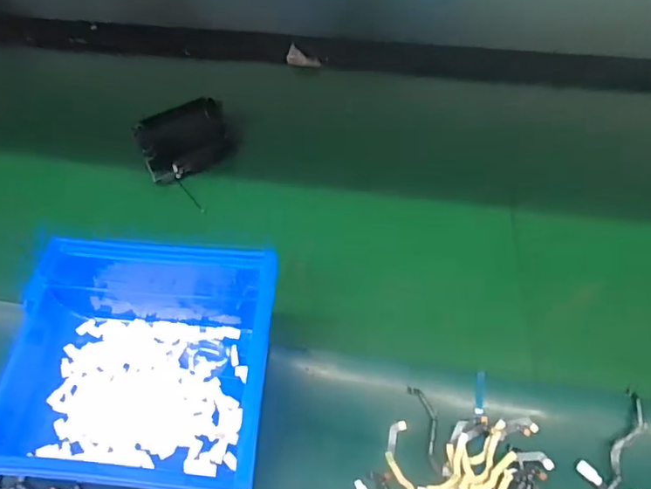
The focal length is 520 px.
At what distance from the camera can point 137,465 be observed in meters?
0.263

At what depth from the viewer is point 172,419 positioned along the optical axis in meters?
0.275

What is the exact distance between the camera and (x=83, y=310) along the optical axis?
301 mm

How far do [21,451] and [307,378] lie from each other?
0.488 ft

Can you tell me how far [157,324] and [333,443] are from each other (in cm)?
11.9

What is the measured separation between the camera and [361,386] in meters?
0.294

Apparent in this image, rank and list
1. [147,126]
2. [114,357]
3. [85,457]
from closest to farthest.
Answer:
[85,457] → [114,357] → [147,126]

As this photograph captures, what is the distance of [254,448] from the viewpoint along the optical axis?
26.9 cm

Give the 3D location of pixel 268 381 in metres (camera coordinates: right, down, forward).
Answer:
(-0.033, 0.074, 0.288)

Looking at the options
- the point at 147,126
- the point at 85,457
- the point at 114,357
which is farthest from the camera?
the point at 147,126

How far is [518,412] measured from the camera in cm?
28.9

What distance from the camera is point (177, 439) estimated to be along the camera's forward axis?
0.270 metres

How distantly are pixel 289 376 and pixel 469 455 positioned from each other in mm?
98

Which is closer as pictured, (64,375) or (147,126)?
(64,375)

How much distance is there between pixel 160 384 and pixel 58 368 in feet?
0.192

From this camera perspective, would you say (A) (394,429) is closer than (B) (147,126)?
Yes

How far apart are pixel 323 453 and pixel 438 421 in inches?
2.48

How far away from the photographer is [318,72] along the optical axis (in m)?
0.494

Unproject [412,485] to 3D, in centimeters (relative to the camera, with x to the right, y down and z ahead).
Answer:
(4.0, 11.6, 26.7)

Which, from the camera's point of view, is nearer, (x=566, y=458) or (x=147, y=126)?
(x=566, y=458)

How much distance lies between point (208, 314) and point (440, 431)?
14.2 cm

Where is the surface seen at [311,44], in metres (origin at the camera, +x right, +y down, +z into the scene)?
(-0.016, -0.197, 0.494)

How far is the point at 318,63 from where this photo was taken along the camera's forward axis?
0.496 metres
